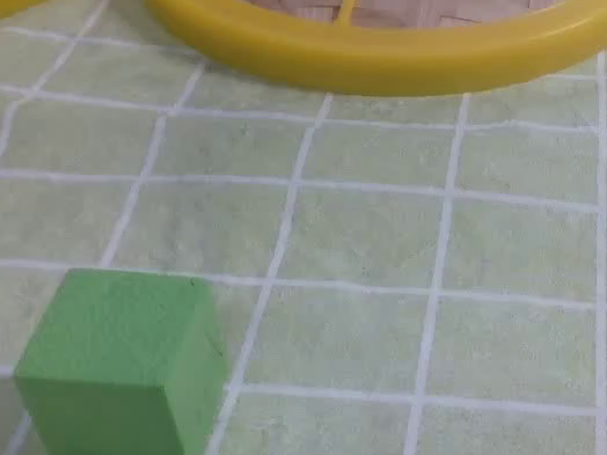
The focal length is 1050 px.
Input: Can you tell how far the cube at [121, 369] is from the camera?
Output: Around 242 millimeters
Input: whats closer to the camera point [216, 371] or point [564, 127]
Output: Point [216, 371]
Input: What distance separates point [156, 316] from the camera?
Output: Around 254 millimeters
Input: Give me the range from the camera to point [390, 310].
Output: Around 295 millimeters
